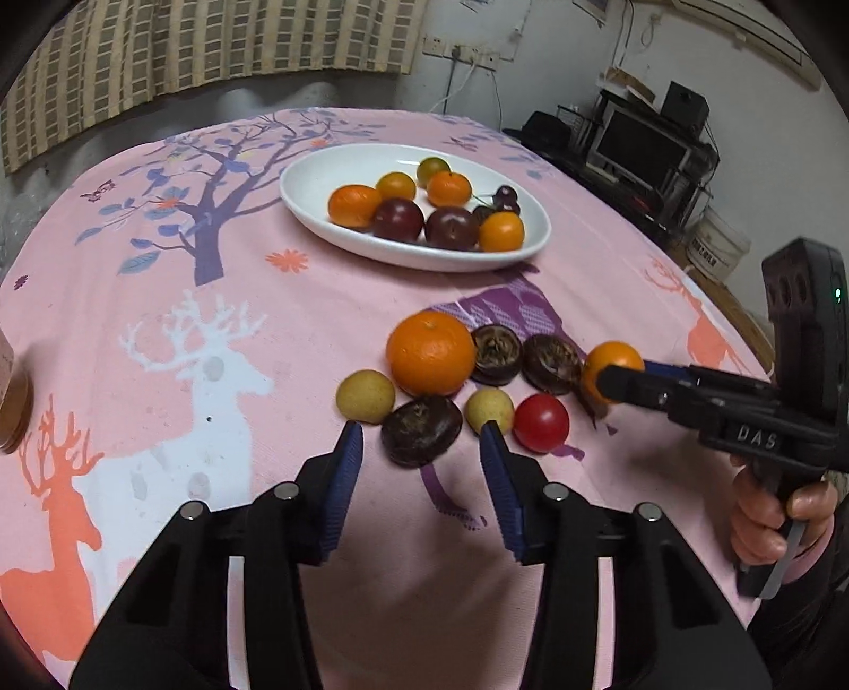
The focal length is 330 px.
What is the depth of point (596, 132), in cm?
115.8
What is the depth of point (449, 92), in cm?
95.6
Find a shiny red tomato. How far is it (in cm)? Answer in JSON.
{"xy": [540, 422], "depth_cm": 14.8}
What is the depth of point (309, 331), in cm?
18.2
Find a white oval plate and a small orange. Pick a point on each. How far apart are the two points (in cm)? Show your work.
White oval plate: pixel (308, 183), depth ~ 27.6 cm
Small orange: pixel (431, 353), depth ~ 14.9 cm
Difference in the image plane ~ 19.9 cm
Depth difference = 27.6 - 14.9 = 12.7 cm
Total distance = sqrt(difference in the image plane**2 + depth difference**2) = sqrt(19.9**2 + 12.7**2) = 23.6 cm
